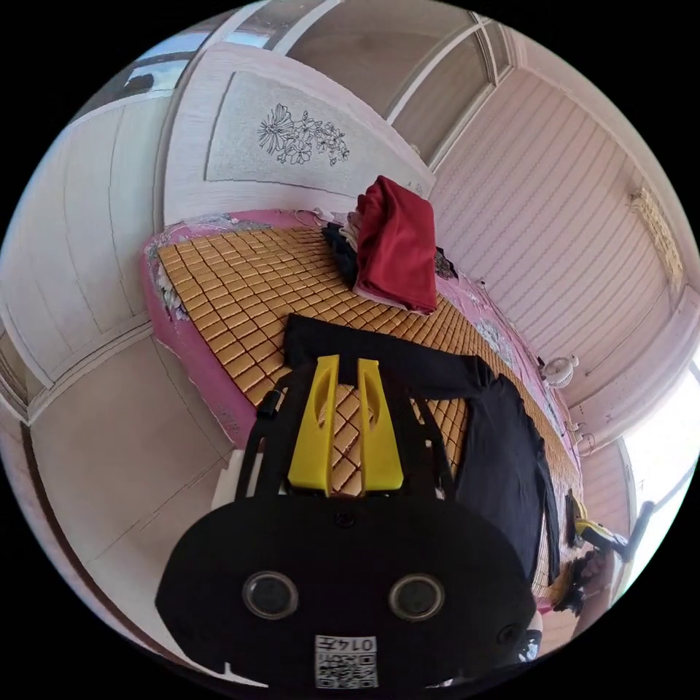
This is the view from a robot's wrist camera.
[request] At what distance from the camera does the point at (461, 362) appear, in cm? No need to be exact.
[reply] Close to 51 cm.
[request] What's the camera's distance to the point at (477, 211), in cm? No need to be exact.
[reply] Depth: 130 cm.
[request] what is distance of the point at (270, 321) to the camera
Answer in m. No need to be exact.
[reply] About 0.31 m.
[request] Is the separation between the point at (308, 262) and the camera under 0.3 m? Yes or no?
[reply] No.
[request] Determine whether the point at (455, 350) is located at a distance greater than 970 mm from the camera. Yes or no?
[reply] No.
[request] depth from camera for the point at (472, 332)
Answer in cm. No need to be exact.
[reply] It's about 73 cm away.
